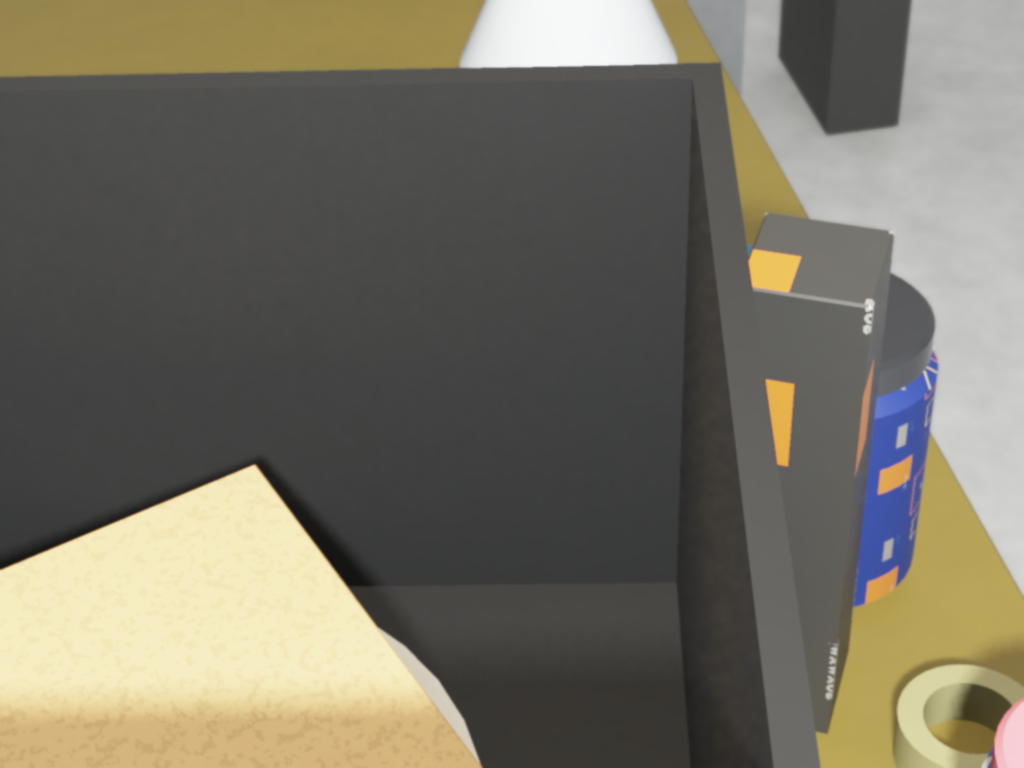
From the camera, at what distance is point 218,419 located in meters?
0.698

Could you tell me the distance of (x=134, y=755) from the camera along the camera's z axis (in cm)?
56.4

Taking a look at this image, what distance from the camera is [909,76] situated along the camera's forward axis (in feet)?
7.608

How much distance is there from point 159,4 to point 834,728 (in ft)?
2.086

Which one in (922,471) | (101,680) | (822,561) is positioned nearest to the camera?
(101,680)

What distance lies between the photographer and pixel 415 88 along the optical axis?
61.3 cm

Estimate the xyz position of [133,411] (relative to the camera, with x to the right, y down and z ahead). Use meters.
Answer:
(-0.134, 0.010, 0.696)

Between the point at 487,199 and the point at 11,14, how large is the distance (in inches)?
22.79

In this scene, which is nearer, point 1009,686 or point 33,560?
point 33,560

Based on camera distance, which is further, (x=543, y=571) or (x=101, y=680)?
(x=543, y=571)

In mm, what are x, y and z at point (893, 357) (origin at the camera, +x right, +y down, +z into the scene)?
(129, -9, 665)

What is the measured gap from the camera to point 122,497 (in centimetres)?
72.1

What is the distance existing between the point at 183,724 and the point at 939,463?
35.7 centimetres

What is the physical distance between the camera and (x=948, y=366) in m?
1.889

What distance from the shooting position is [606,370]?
0.682m

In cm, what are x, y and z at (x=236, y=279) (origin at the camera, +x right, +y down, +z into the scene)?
(-9.2, -3.5, 65.9)

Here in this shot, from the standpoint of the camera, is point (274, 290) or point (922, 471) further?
point (922, 471)

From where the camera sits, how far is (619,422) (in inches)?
27.41

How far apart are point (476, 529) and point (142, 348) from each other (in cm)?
14.1

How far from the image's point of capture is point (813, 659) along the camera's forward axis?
66.7 cm

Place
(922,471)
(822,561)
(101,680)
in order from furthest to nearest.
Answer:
(922,471) > (822,561) > (101,680)

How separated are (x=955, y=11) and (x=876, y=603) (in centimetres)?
183.3

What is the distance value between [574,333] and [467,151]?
0.080 metres
